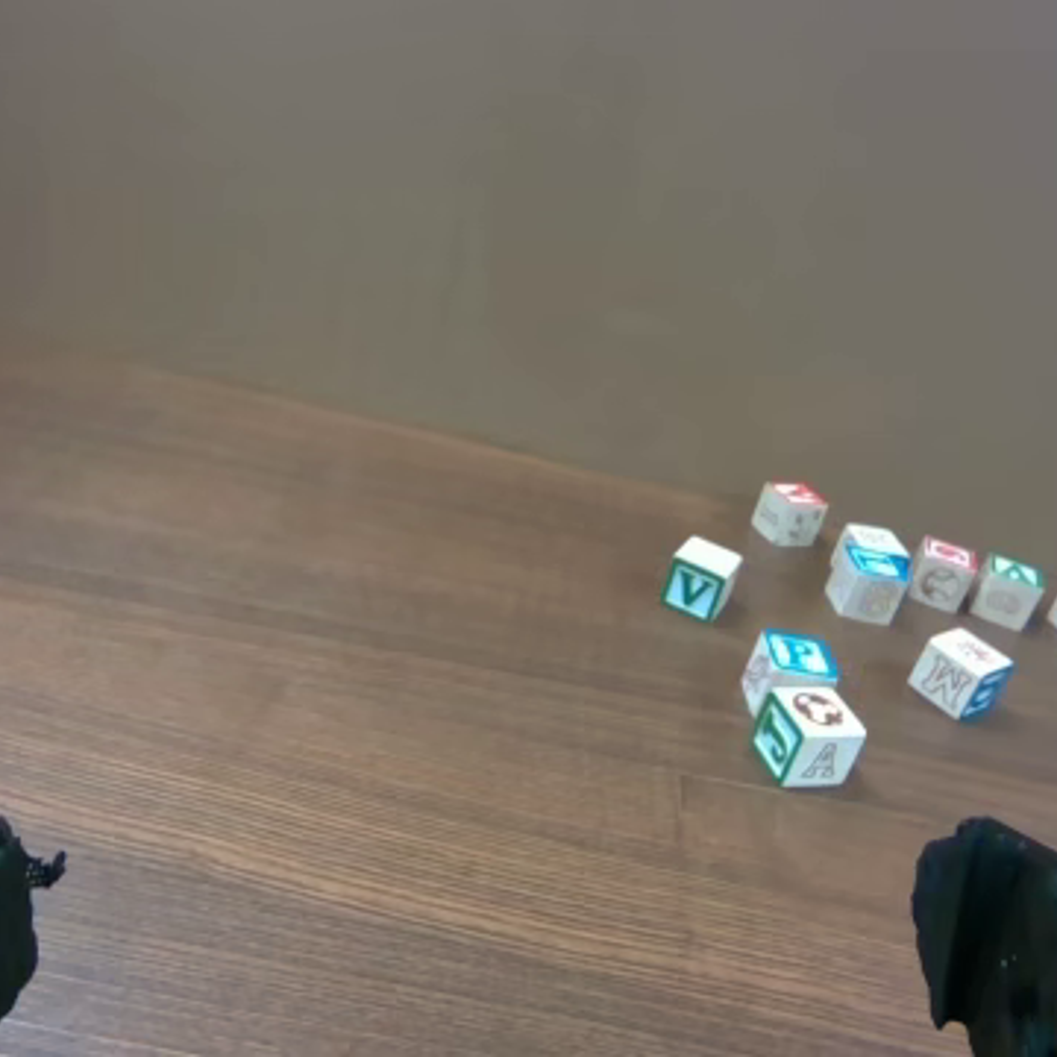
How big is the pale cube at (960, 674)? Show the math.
Actual span ~ 3.9 cm
Opposite edges: (925, 652), (997, 698)
Span in pixels = sqrt((997 - 925)**2 + (698 - 652)**2) = 85 px
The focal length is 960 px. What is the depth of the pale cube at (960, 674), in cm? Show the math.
Depth = focal length * actual span / span in pixels = 960 * 3.9 / 85 = 44.0 cm
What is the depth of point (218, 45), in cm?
54.0
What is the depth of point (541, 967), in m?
0.29
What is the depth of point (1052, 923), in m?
0.08
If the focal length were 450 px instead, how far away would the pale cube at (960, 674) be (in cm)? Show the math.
Depth = focal length * actual span / span in pixels = 450 * 3.9 / 85 = 20.6 cm
